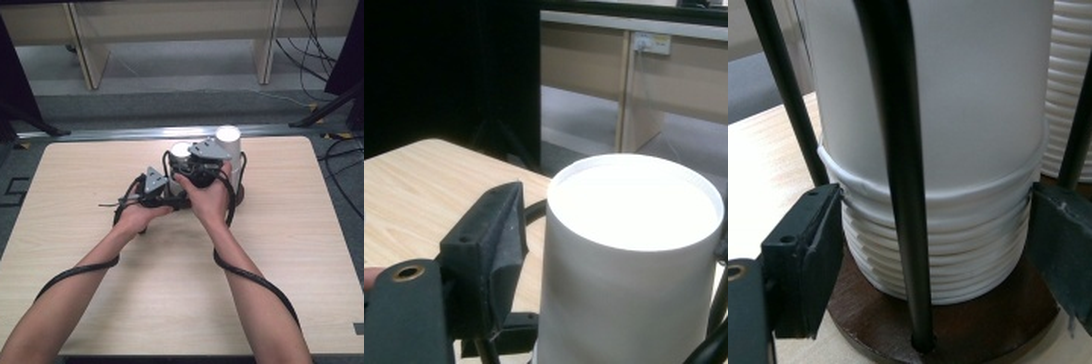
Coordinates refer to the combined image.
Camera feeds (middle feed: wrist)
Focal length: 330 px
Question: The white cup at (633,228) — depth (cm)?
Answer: Roughly 7.9 centimetres from the viewpoint.

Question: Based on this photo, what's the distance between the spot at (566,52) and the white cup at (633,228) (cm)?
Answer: 175.7 centimetres or so.

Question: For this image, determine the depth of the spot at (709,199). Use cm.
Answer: The depth is 8.9 centimetres.

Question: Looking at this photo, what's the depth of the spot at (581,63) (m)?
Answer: I'd say 1.664 metres.

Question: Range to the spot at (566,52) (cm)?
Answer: About 169.7 centimetres.

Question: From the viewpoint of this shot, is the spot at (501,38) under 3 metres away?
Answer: yes

